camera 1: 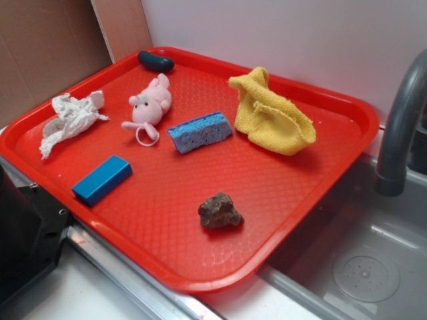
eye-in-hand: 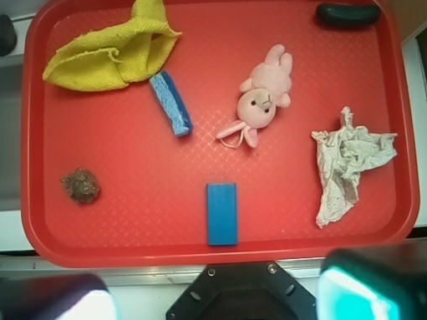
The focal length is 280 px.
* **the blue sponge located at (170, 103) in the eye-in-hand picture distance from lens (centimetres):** 26.4
